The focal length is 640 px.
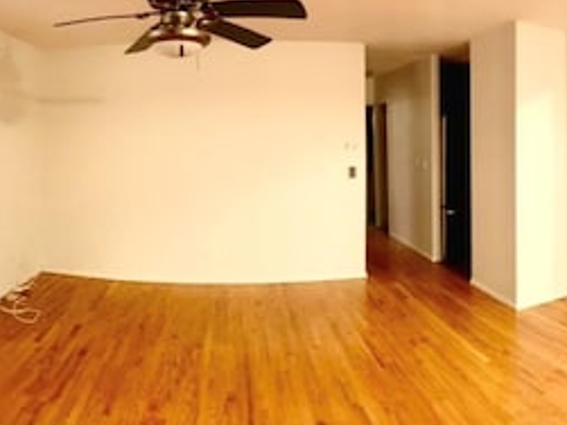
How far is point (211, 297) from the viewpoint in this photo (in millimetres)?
5790

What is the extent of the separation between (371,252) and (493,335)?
135 inches

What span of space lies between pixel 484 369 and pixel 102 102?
423cm

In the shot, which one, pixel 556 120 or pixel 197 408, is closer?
pixel 197 408

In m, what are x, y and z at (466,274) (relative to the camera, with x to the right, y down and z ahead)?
(1.84, 0.63, 6.82)

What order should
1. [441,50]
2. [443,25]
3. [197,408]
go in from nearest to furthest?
[197,408]
[443,25]
[441,50]

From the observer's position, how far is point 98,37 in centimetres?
574

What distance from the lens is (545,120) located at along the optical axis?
5609 millimetres

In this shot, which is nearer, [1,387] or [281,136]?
[1,387]

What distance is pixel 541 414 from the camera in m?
3.35

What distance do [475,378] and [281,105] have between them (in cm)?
334

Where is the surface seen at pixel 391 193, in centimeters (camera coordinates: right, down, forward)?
(149, -27, 927)

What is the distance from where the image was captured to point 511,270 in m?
5.63

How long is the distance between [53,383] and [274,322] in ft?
6.30

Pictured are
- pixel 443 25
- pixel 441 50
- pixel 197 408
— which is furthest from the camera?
pixel 441 50

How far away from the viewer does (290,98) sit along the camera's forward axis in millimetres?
6273

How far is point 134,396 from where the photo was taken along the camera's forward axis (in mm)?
3383

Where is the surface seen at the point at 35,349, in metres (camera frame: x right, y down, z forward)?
(-1.66, 0.91, 4.13)

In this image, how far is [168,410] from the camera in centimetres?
322

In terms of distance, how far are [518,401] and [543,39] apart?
3.27 metres

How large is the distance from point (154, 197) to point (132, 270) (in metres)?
0.77

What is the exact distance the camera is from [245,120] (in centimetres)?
623
